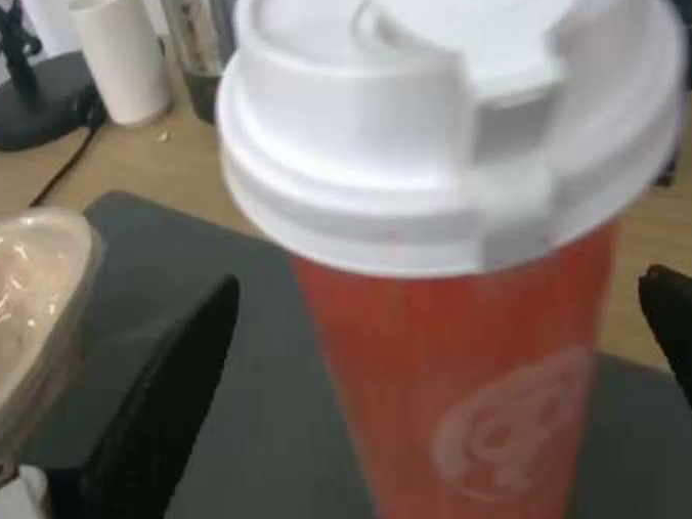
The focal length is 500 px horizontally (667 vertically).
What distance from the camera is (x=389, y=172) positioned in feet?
0.229

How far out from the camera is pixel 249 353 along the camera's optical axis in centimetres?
31.4

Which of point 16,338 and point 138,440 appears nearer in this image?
point 138,440

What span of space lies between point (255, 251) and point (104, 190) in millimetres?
184

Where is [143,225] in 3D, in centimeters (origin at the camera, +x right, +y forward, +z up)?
(-16.3, 42.2, 2.1)

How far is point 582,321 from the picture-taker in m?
0.097

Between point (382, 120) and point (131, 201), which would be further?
point (131, 201)

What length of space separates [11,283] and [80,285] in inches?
3.04

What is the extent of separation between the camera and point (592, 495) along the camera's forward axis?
0.218 meters

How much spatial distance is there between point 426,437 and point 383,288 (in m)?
0.037

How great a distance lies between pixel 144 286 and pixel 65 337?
0.118 m

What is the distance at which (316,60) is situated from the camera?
0.076 metres

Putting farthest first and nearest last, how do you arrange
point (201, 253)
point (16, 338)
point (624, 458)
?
point (201, 253), point (16, 338), point (624, 458)

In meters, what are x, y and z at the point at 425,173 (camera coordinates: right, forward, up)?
(0.011, 0.068, 0.009)

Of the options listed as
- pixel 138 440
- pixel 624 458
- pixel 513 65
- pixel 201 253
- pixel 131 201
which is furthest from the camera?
pixel 131 201

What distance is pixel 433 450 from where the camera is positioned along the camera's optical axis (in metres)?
0.110

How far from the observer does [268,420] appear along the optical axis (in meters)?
0.281

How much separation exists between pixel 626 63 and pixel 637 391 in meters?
0.214

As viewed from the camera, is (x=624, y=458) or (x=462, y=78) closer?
(x=462, y=78)

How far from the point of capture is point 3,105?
1.892ft

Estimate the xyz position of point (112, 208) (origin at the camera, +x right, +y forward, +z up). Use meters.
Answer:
(-0.200, 0.449, 0.033)

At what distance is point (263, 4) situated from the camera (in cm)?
9.2

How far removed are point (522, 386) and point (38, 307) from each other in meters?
0.302
